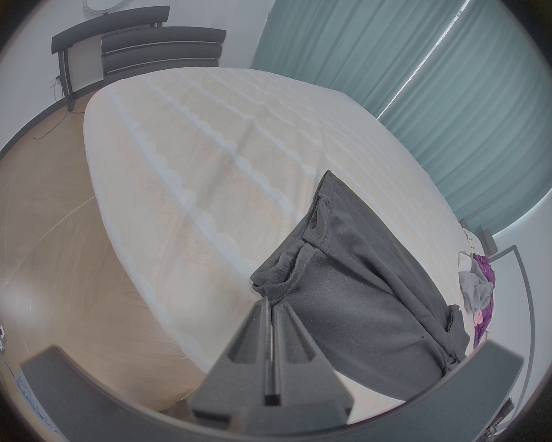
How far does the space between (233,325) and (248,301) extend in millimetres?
21

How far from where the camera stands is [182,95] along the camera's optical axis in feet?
0.658

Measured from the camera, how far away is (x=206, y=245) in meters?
0.117

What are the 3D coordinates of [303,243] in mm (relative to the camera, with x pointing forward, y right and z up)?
(146, 26, -21)

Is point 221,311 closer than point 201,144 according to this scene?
Yes

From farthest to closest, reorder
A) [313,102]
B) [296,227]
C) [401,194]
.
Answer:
[313,102] > [401,194] > [296,227]

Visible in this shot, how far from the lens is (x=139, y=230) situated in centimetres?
10.1

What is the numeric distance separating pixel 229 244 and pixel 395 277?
7.98 inches

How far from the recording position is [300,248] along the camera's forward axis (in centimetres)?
14.2

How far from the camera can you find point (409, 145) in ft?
3.427

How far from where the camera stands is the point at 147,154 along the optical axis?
12.9 cm

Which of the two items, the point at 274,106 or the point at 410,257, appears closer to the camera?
the point at 410,257

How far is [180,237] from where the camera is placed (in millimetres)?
111

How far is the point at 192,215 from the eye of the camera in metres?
0.123

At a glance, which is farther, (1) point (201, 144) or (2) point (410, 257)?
(2) point (410, 257)

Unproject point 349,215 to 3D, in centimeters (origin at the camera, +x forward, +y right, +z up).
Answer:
(19.1, 9.4, 0.8)

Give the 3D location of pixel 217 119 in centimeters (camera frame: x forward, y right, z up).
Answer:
(19.5, -8.4, 14.7)

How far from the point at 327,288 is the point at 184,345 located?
12.7 cm

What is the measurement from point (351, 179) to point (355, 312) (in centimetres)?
20.7

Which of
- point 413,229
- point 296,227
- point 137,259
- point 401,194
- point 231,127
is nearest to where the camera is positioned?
point 137,259

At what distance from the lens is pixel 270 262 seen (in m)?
0.129

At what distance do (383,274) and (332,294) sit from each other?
0.274 feet

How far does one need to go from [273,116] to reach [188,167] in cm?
20.3
